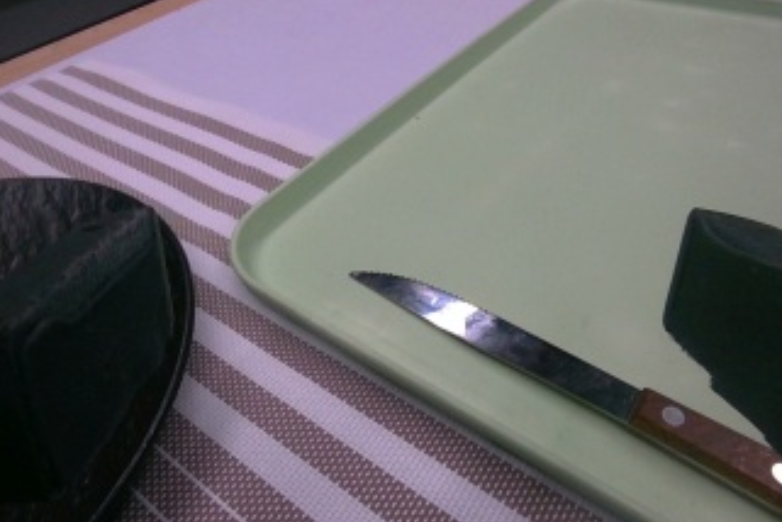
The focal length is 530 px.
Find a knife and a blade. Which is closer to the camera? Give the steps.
Knife: pixel (736, 459), depth ≈ 14.3 cm
Blade: pixel (500, 340), depth ≈ 18.4 cm
Depths: 14.3 < 18.4
Closer: knife
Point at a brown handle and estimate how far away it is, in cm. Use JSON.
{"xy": [683, 430], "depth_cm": 14.9}
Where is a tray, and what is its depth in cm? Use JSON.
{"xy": [651, 101], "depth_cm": 29.4}
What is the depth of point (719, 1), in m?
0.371
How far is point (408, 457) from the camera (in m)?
0.159
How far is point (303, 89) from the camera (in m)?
0.339
